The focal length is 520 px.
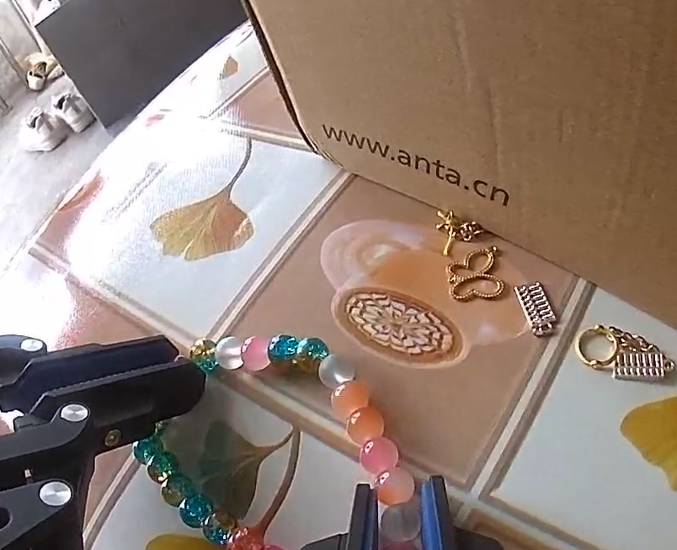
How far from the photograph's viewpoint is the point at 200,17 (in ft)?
4.362

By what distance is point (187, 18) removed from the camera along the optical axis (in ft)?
4.300

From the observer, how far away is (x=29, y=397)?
0.370ft

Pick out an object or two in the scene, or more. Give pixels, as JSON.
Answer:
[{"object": "small gold charm", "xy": [453, 230]}, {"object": "silver fan-shaped charm", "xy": [645, 360]}, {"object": "gold ring", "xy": [596, 349]}, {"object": "gold butterfly pendant", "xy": [474, 276]}, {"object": "silver bar charm", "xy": [537, 312]}]

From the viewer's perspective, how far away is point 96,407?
110mm

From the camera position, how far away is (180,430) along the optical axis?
0.142 meters
